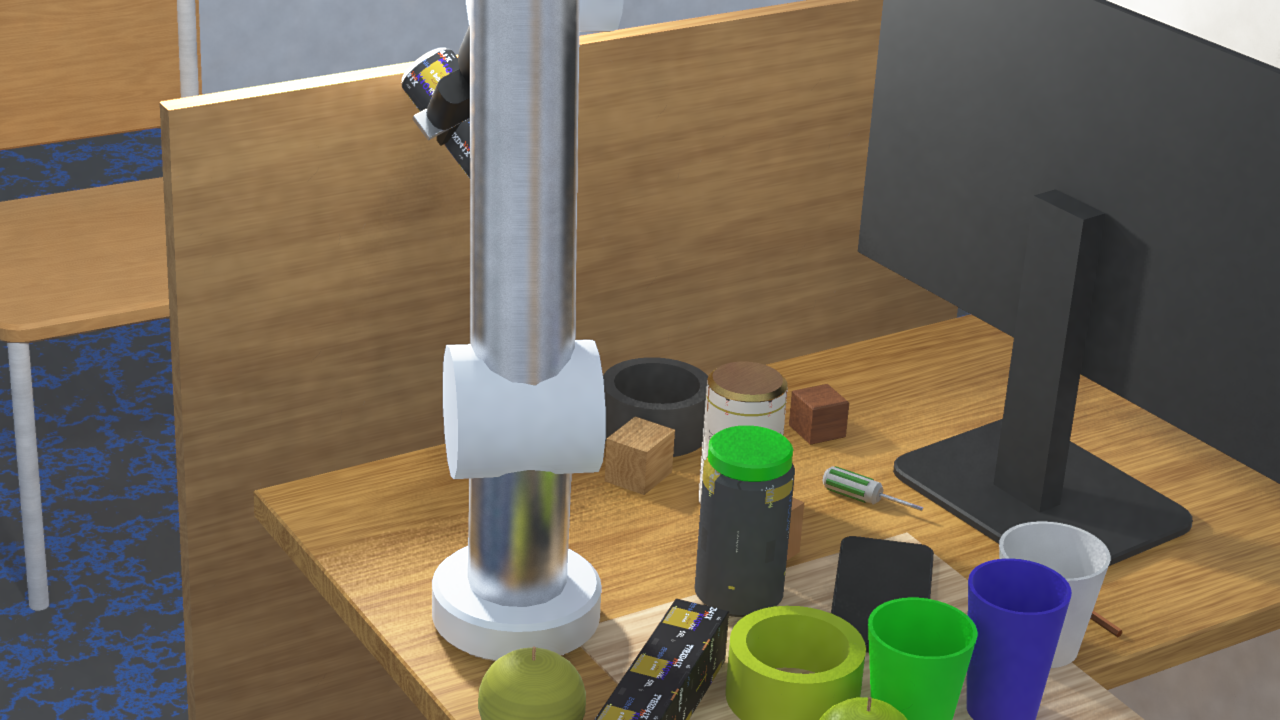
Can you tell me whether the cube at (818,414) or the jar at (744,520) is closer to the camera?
the jar
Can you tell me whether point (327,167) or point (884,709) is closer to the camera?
point (884,709)
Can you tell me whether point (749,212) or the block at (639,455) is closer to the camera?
the block at (639,455)
